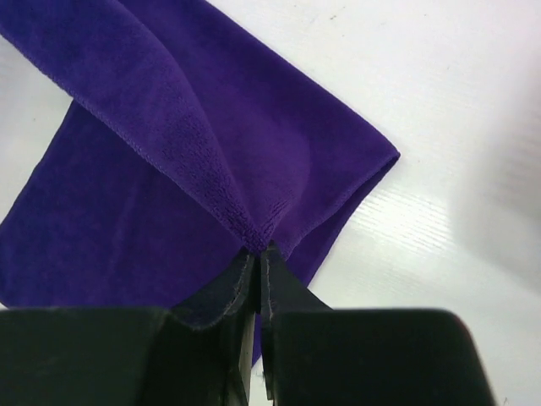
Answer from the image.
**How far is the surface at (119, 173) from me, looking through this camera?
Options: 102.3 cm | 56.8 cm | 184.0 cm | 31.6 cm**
31.6 cm

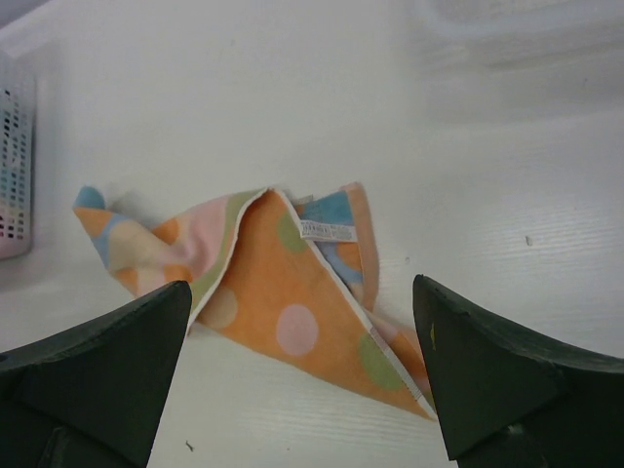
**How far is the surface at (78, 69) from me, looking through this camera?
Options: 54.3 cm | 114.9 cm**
54.3 cm

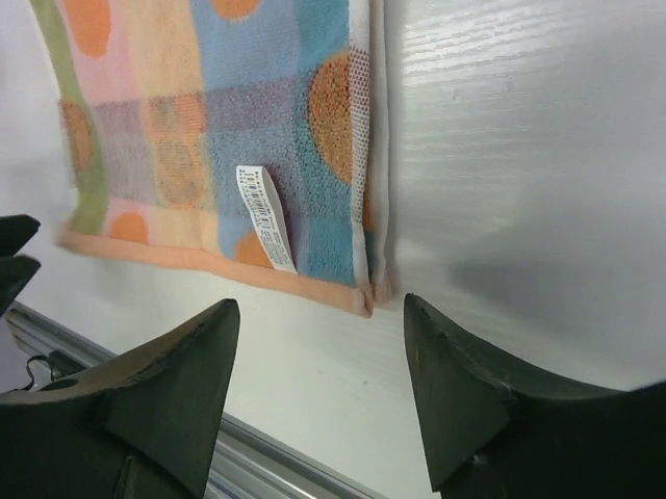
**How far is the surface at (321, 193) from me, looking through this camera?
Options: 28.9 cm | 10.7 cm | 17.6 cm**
17.6 cm

